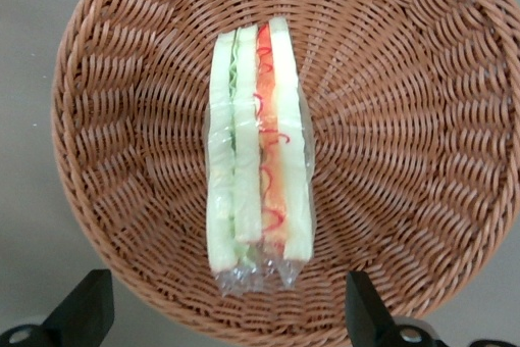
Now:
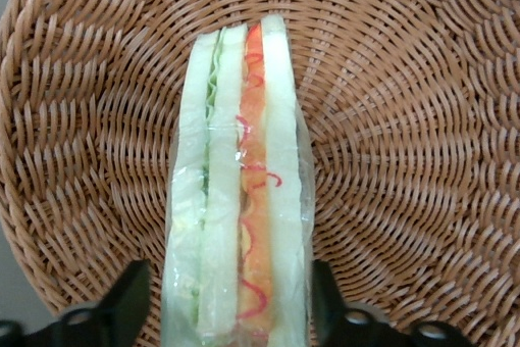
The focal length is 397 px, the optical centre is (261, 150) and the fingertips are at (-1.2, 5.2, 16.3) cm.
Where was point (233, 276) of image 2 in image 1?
[258, 204]
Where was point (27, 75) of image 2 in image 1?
[85, 68]
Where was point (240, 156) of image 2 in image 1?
[258, 123]
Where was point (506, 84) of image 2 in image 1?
[460, 67]
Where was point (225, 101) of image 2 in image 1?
[244, 83]
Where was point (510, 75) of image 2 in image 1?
[462, 59]
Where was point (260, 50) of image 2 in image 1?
[269, 44]
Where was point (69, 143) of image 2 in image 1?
[114, 124]
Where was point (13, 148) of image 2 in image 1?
[74, 126]
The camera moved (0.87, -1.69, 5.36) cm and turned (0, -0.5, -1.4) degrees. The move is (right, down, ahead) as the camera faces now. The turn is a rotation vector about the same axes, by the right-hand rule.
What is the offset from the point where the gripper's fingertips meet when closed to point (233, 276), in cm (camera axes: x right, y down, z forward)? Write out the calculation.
In image 1: (258, 204)
Lens distortion: small
Without the rotation = (258, 204) rotated by (0, 0.5, 1.4) degrees = (260, 204)
Shift in y = 204 - 276 = -72 px
Pixels from centre = 204 - 150 = 54 px
Depth = (focal length × move down - pixels from centre × move ahead) / shift = (397 × (-1.69) - 54 × 5.36) / (-72) = (-670.93 - 289.44) / (-72) = -960.37 / (-72) = 13.3 cm
Right of the camera = (x - centre x) × depth / focal length = (233 - 261) × 13.3 / 397 = -0.9 cm
Down from the camera = (y - centre y) × depth / focal length = (276 - 150) × 13.3 / 397 = 4.2 cm
From the fingertips = (right, down, depth) - fingertips = (-0.9, 4.2, 13.3) - (-1.2, 5.2, 16.3) = (0.3, -1.0, -3.0) cm
If I closed now, would that point be between the fingertips? maybe
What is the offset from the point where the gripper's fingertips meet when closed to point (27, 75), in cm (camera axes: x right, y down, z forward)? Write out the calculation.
In image 1: (85, 68)
Lens distortion: small
Without the rotation = (85, 68) rotated by (0, 0.5, 1.4) degrees = (91, 64)
Shift in x = 91 - 27 = 64 px
Pixels from centre = 91 - 261 = -170 px
Depth = (focal length × move right - pixels from centre × move ahead) / shift = (397 × 0.87 - (-170) × 5.36) / 64 = (345.39 - (-911.2)) / 64 = 1256.59 / 64 = 19.6 cm
Right of the camera ≈ -11.7 cm
Down from the camera ≈ -3.8 cm
From the fingertips = (right, down, depth) - fingertips = (-11.7, -3.8, 19.6) - (-1.2, 5.2, 16.3) = (-10.5, -9.0, 3.3) cm
If I closed now, would that point be between the fingertips? no
